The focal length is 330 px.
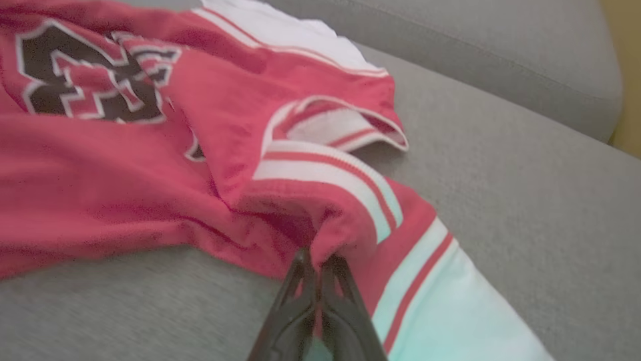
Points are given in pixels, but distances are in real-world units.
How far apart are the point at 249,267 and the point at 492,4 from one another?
0.530m

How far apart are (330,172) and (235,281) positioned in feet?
0.233

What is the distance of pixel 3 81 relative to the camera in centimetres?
17.2

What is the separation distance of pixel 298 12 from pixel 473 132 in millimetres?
347

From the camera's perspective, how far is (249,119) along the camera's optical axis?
0.570 ft

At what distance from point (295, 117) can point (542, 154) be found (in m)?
0.204

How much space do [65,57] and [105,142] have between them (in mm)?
84

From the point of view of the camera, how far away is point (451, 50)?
46.9cm

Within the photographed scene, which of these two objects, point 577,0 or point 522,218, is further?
point 577,0

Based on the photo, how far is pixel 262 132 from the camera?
0.169 m

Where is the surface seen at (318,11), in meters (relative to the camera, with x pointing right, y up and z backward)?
(-0.004, 0.232, -0.494)

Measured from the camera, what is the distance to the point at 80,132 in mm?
152

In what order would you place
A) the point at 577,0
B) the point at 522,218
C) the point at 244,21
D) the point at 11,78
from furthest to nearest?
the point at 577,0 > the point at 244,21 > the point at 522,218 > the point at 11,78

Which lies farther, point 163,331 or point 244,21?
point 244,21

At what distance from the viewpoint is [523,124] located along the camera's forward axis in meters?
0.286

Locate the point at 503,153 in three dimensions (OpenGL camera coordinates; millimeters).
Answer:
(135, 19, -249)

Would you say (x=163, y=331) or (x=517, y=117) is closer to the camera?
(x=163, y=331)

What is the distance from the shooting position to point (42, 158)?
5.75 inches

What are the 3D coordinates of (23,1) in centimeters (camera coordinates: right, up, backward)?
(-17.1, 10.3, -19.4)

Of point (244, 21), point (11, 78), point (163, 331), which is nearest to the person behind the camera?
point (163, 331)

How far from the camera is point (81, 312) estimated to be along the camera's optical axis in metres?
0.128

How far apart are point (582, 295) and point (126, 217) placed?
24.5 cm

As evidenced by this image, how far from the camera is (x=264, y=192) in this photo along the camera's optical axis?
124 mm
